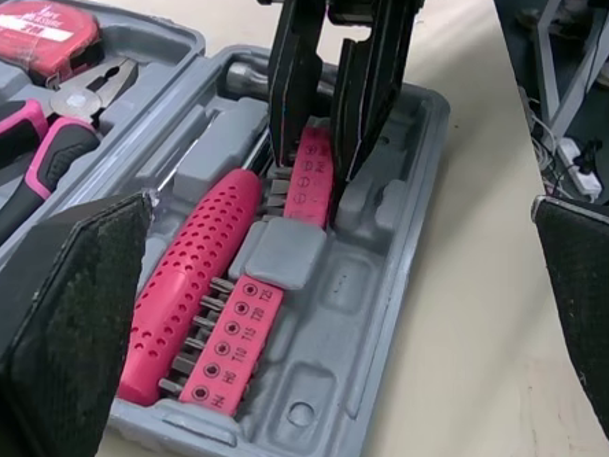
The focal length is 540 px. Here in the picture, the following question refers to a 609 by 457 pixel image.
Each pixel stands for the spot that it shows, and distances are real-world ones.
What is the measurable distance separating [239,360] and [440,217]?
0.11 m

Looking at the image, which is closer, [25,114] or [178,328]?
[178,328]

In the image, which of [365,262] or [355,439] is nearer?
[355,439]

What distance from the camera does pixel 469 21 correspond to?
36.9 cm

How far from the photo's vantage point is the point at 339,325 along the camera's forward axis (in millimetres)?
174

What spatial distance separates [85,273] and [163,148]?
165 millimetres

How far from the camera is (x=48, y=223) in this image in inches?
2.95

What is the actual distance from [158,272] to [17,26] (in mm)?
180

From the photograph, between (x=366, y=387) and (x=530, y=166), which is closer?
(x=366, y=387)

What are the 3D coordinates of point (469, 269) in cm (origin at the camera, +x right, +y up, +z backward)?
(6.3, -1.6, -20.3)

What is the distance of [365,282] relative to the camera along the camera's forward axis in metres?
0.19

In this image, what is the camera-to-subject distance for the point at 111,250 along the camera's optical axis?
0.267 feet

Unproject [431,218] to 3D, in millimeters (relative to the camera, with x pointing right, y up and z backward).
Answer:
(53, 4, -223)

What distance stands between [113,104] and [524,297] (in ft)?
0.63

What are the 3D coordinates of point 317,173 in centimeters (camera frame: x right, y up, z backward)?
(0.5, 2.1, -21.1)

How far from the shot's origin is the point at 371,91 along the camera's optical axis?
0.662ft

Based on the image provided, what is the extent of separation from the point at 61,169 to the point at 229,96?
9.1 centimetres

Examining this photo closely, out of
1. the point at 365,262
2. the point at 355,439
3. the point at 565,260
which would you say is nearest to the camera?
the point at 565,260

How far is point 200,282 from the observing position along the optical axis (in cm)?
17.7

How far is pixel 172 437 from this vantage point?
5.35 inches

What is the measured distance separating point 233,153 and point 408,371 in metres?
0.11

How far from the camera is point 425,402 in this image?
0.16 meters

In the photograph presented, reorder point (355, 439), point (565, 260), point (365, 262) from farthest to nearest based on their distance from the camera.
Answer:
1. point (365, 262)
2. point (355, 439)
3. point (565, 260)
